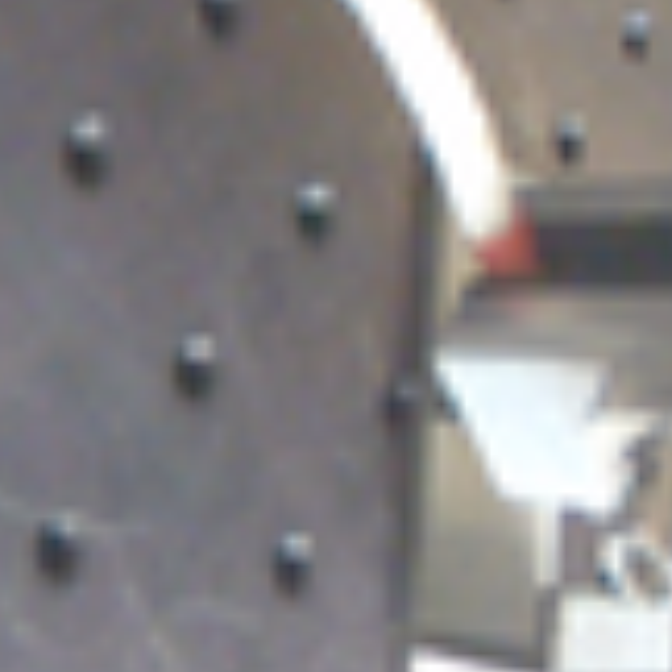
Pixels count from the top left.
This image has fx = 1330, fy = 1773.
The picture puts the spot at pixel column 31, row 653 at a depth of 13.4 centimetres.
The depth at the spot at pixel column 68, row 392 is 13.7 centimetres.
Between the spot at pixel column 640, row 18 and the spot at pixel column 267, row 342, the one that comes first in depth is the spot at pixel column 267, row 342.
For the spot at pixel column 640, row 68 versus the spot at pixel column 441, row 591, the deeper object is the spot at pixel column 640, row 68.
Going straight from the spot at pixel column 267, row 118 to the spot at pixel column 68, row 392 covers 3.6 centimetres.
